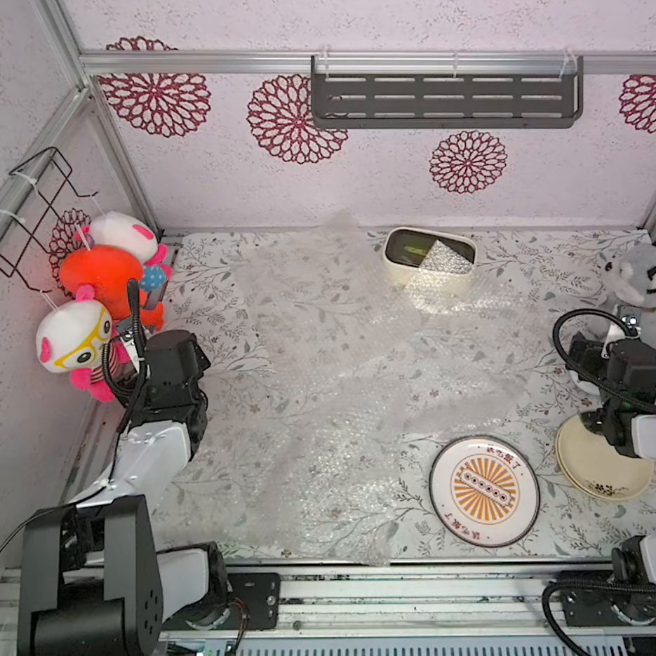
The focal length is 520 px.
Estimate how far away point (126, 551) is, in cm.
42.8
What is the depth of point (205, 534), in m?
0.80
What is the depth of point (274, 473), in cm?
87.1
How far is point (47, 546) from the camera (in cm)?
42.6
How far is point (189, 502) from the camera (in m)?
0.84
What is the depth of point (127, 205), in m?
1.18
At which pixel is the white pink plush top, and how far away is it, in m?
(115, 229), 0.959 m
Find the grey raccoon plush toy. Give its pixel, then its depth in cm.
(640, 283), 89.5 cm
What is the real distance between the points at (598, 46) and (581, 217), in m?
0.43
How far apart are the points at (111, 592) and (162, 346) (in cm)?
31.8
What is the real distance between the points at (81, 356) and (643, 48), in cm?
109.8
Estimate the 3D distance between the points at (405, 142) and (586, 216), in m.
0.49
